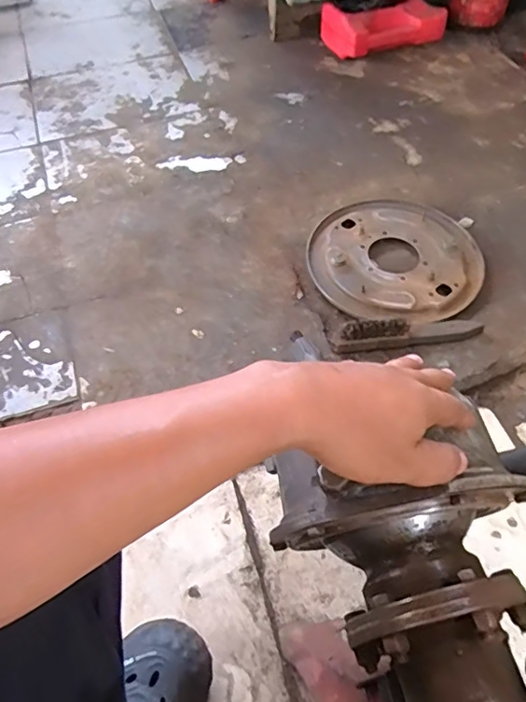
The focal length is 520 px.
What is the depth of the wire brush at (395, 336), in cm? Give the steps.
Edges: (326, 339), (483, 324)
Real size across the line of sight ≈ 25.3 cm
Apparent size = √((483 − 326)² + (339 − 324)²) = 158 px
Depth = focal length × real size / apparent size = 520 × 25.3 / 158 = 83.3 cm
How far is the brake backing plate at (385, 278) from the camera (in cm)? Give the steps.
Edges: (306, 262), (485, 262)
Real size across the line of sight ≈ 32.5 cm
Apparent size = 485 − 306 = 179 px
Depth = focal length × real size / apparent size = 520 × 32.5 / 179 = 94.4 cm
